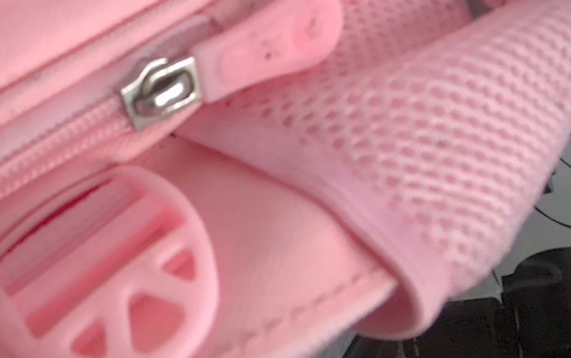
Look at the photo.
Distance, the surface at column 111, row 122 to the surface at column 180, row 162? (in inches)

I get 0.5 in.

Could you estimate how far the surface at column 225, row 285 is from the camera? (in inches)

Roughly 2.8 in.

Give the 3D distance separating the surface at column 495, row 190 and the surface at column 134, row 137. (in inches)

The distance is about 2.3 in.

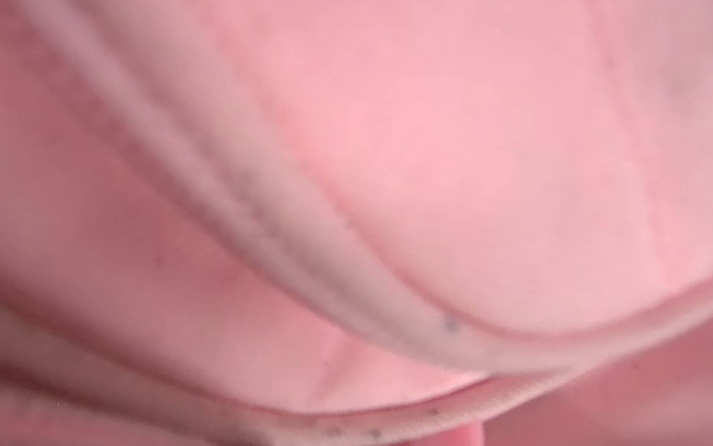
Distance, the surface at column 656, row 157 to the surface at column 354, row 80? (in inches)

I get 1.3 in.

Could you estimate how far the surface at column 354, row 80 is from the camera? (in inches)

Roughly 1.8 in.

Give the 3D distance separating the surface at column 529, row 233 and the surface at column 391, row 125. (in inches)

The distance is about 0.7 in.

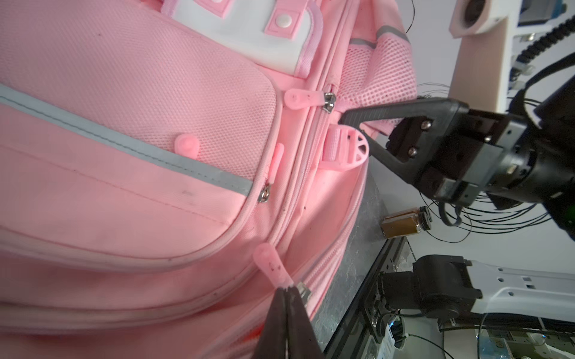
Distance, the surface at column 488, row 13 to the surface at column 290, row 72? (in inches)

I get 5.4 in.

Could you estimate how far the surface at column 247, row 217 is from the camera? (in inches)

Roughly 4.7 in.

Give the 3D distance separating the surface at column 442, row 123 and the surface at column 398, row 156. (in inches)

The distance is about 1.4 in.

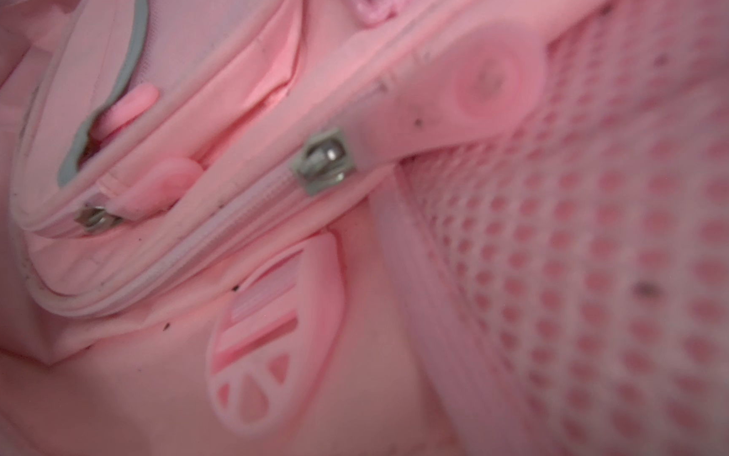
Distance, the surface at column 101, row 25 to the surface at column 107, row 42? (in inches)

I get 0.7 in.

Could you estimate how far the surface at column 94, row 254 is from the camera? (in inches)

Roughly 3.9 in.

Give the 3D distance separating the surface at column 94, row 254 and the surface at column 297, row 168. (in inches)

The distance is about 3.7 in.

